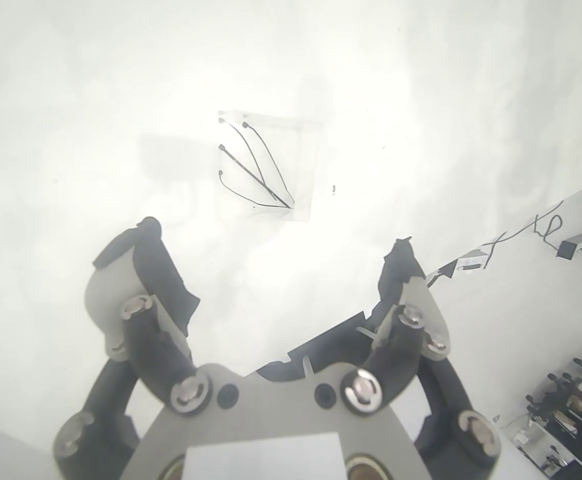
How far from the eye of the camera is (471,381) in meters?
2.18

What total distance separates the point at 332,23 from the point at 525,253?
2129mm

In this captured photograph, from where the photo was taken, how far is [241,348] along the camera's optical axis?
1.070ft

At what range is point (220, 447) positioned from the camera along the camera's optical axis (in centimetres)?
5.0

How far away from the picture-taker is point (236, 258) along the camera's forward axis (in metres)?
0.27

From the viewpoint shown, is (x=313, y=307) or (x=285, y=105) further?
(x=313, y=307)

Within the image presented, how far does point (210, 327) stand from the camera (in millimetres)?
295

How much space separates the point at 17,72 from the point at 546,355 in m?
3.79

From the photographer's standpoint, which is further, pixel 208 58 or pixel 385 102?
pixel 385 102

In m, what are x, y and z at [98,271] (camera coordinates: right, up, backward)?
(-0.075, -0.012, -0.085)

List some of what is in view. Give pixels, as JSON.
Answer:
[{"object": "clear sheet", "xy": [298, 162]}]

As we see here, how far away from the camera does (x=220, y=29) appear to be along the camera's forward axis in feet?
0.62

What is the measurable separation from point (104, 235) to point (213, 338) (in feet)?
0.59

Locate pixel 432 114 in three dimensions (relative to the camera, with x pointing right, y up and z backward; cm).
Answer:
(17.1, 15.4, -28.1)

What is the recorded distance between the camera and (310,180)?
26.3 centimetres

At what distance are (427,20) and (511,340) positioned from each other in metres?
2.76

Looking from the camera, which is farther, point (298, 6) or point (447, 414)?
point (298, 6)

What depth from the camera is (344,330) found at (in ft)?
2.29
